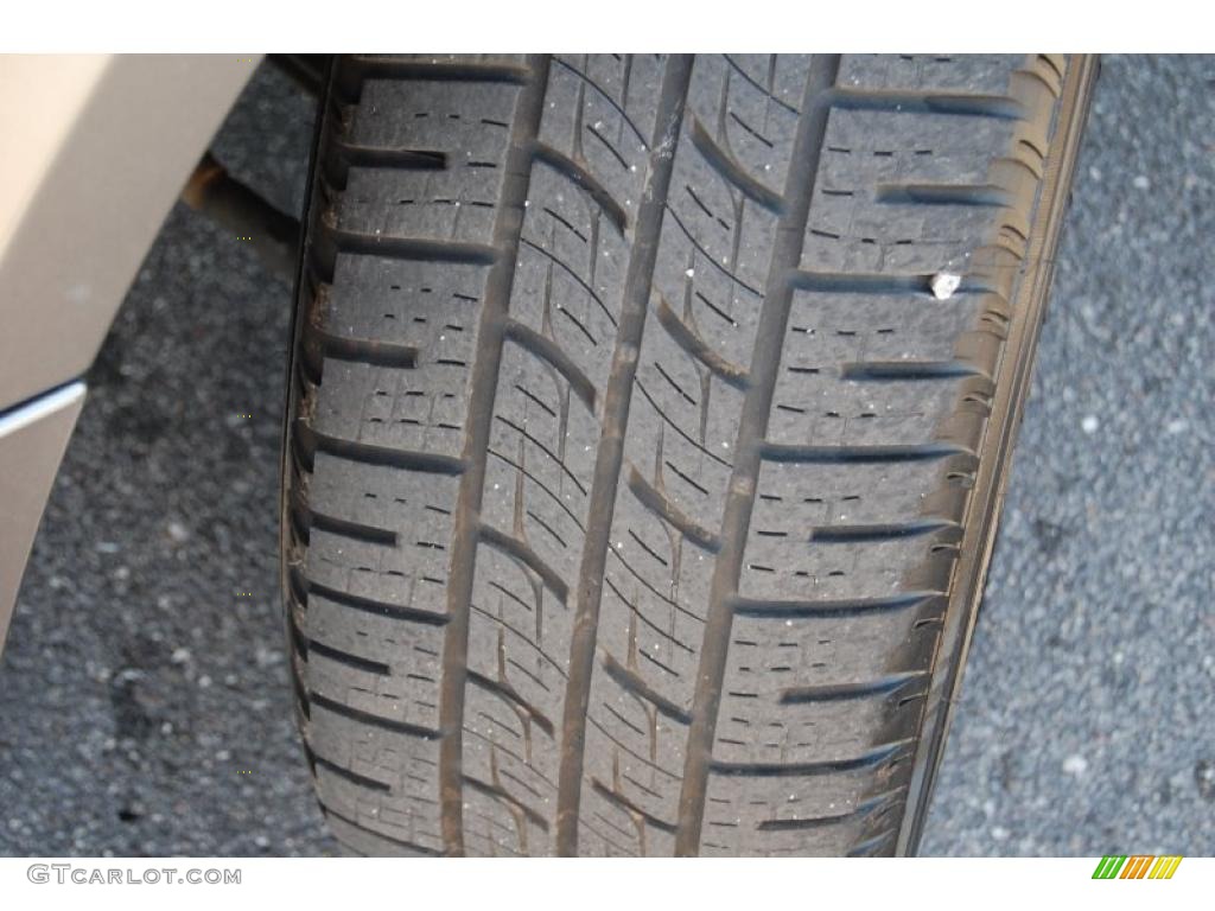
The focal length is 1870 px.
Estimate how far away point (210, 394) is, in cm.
84.7
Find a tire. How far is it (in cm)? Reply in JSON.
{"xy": [654, 438], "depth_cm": 59.7}
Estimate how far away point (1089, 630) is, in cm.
84.7
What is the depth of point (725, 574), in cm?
61.4
